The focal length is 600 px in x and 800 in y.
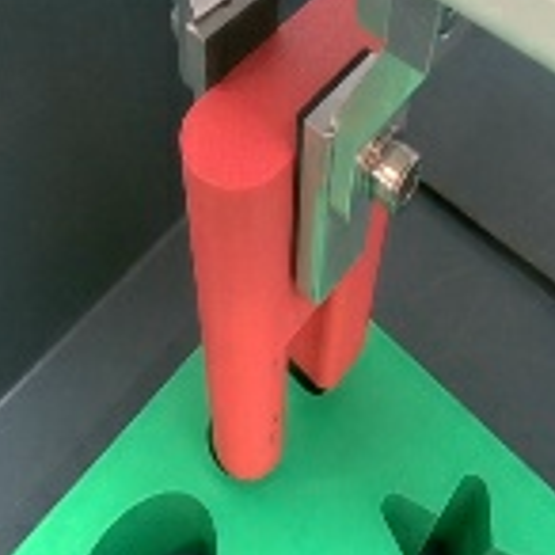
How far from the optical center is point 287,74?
0.423 feet

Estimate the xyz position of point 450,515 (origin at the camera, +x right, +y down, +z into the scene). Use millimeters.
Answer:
(69, 71, 234)

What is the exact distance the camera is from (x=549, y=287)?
1.061 feet

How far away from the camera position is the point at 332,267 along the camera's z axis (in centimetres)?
13.3

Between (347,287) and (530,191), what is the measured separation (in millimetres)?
194

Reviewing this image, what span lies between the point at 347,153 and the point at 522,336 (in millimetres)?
231

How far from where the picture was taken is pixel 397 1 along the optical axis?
0.10 meters

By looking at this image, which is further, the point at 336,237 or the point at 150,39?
the point at 150,39

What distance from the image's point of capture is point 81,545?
0.19 metres

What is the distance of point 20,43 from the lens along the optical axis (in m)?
0.23

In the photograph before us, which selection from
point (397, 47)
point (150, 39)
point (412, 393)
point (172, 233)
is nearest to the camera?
point (397, 47)

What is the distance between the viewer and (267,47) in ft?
0.44

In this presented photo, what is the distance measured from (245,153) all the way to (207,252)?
0.062ft

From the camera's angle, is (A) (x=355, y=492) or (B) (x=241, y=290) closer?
(B) (x=241, y=290)

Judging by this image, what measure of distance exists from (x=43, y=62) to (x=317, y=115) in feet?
0.56

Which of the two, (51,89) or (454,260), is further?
(454,260)

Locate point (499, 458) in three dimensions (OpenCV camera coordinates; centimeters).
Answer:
(8.2, 5.0, 22.0)

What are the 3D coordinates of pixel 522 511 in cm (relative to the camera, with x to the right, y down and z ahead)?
(8.7, 6.3, 21.0)

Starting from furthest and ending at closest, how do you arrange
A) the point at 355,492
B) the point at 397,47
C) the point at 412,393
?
the point at 412,393
the point at 355,492
the point at 397,47

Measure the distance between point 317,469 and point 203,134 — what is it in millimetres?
122

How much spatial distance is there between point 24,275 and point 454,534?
0.675 ft

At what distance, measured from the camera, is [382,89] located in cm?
11.5

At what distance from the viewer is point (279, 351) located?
149 mm
